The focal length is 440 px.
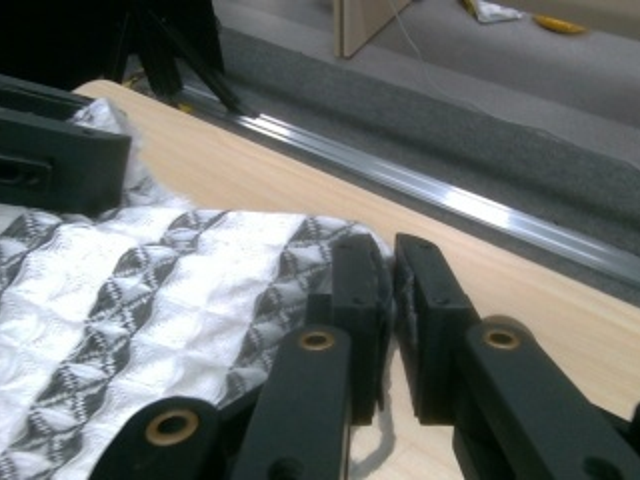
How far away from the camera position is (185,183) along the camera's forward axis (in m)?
0.434

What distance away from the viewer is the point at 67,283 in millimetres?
95

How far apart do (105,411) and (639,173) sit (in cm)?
154.0

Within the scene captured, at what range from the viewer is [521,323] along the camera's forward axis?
0.330m

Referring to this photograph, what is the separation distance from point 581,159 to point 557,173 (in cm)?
10.7

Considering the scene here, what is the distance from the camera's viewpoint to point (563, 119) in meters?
1.396

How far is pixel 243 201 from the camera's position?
0.417m

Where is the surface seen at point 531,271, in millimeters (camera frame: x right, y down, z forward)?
(178, 26, 357)

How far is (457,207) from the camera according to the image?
1.178 m

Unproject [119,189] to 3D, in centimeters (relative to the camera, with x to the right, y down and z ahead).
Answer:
(-5.8, -1.5, 12.9)

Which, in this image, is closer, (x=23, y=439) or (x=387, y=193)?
(x=23, y=439)

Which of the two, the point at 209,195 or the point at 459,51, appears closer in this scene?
the point at 209,195

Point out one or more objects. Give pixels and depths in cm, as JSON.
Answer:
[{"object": "cloth", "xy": [119, 301], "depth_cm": 9.1}, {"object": "metal rail", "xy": [477, 205], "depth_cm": 118.0}]

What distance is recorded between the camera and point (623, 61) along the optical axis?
1588mm

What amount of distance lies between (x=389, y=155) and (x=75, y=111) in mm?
1253

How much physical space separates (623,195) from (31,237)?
1442 millimetres

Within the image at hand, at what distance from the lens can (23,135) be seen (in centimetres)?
11.0

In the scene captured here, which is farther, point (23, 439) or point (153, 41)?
point (153, 41)
